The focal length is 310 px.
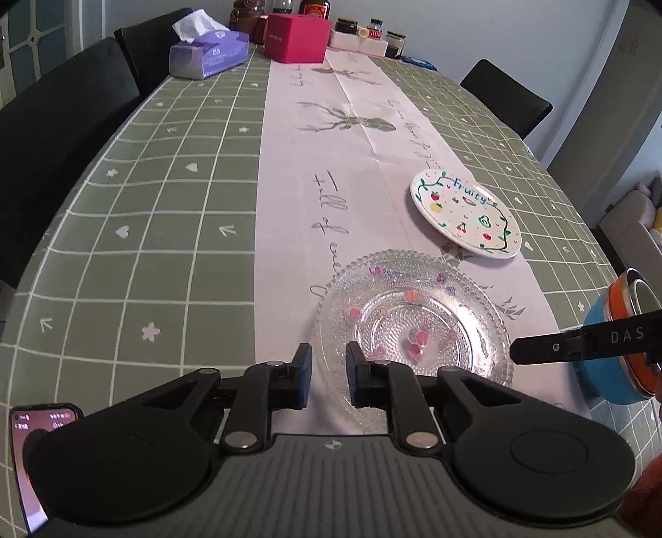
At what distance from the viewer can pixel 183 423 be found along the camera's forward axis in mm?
61

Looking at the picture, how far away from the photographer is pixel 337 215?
0.291 meters

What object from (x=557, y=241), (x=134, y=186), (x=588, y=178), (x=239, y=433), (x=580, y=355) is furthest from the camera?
(x=588, y=178)

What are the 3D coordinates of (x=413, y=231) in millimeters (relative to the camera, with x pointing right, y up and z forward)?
(81, 45, 299)

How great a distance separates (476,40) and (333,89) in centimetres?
87.0

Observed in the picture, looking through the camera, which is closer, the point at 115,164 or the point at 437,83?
the point at 115,164

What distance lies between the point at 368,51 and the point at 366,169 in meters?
0.780

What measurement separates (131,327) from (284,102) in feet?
1.349

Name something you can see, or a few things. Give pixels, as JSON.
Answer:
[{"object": "glass plate", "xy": [414, 327]}]

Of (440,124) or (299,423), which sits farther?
(440,124)

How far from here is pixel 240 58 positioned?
0.527 metres

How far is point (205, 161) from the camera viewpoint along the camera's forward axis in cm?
30.8

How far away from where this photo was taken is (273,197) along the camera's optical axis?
0.290 metres

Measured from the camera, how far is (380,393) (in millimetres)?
100

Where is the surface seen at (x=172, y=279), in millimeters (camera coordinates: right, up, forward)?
(-122, -3, 214)

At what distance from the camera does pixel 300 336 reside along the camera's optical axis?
8.25 inches

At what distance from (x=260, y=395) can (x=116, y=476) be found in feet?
0.151

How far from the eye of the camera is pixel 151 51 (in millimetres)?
427
